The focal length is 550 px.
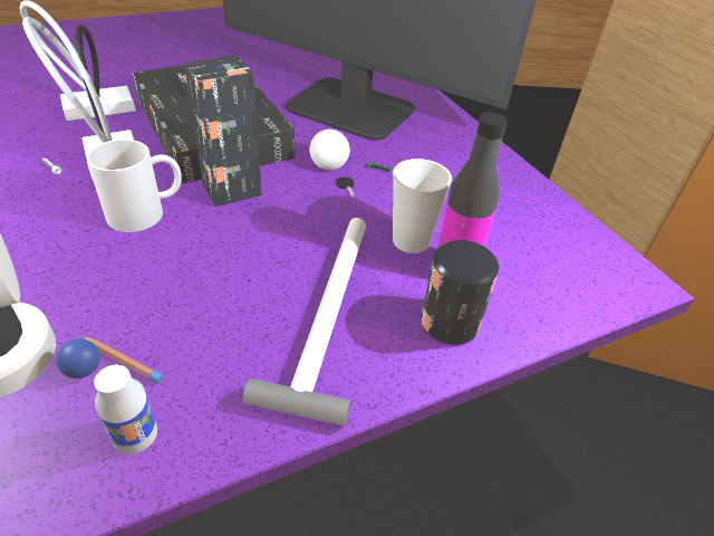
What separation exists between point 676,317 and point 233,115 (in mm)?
1385

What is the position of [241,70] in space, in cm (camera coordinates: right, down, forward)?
(-15.3, -26.1, 72.4)

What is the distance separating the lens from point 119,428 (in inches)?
19.86

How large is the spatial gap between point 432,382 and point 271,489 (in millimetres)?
917

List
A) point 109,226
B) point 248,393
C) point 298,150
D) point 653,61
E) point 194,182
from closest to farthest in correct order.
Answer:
point 248,393
point 109,226
point 194,182
point 298,150
point 653,61

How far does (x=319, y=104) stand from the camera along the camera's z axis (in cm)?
107.3

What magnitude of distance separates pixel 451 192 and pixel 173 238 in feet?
1.29

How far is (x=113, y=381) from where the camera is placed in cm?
48.6

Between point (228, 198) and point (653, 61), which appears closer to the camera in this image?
point (228, 198)

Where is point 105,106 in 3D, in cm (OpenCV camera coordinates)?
(-46.0, -29.5, 99.7)

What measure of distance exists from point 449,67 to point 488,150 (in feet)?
1.25

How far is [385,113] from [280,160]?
0.26 meters

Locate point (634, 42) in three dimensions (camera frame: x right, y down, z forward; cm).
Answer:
(74.5, -60.4, 146.6)

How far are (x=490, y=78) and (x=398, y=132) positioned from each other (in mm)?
198

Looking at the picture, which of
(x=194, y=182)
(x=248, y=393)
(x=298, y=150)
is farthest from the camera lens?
(x=298, y=150)

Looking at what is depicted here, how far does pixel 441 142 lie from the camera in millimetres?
1015

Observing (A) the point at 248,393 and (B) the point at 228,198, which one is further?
(B) the point at 228,198

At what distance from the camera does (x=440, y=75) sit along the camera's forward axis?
3.111 ft

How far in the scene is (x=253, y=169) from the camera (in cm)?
82.1

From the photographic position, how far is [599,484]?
1440 mm

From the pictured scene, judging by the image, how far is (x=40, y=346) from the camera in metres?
0.58

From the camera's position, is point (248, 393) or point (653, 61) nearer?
point (248, 393)

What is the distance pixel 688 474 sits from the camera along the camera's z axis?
1476 mm
